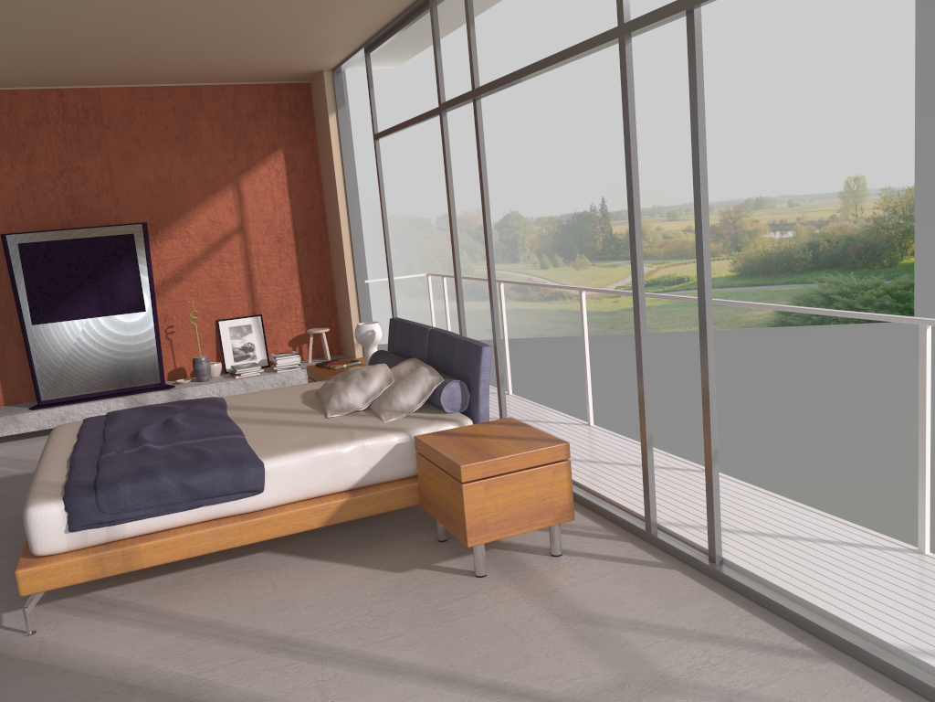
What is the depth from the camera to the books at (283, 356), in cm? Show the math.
Edges: (270, 355), (300, 356)
True size across the view ≈ 30.8 cm
Apparent size = √((300 − 270)² + (356 − 355)²) = 30 px
Focal length ≈ 810 px
Depth = focal length × true size ÷ apparent size = 810 × 30.8 ÷ 30 = 831.6 cm
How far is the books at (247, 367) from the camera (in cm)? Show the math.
Edges: (229, 369), (261, 366)
True size across the view ≈ 32.4 cm
Apparent size = √((261 − 229)² + (369 − 366)²) = 32 px
Depth = focal length × true size ÷ apparent size = 810 × 32.4 ÷ 32 = 820.1 cm
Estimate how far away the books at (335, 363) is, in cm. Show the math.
Edges: (315, 366), (361, 362)
True size across the view ≈ 37.4 cm
Apparent size = √((361 − 315)² + (366 − 362)²) = 46 px
Depth = focal length × true size ÷ apparent size = 810 × 37.4 ÷ 46 = 658.6 cm
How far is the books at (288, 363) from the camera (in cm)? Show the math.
Edges: (271, 363), (301, 362)
True size across the view ≈ 30.8 cm
Apparent size = √((301 − 271)² + (363 − 362)²) = 30 px
Depth = focal length × true size ÷ apparent size = 810 × 30.8 ÷ 30 = 831.6 cm
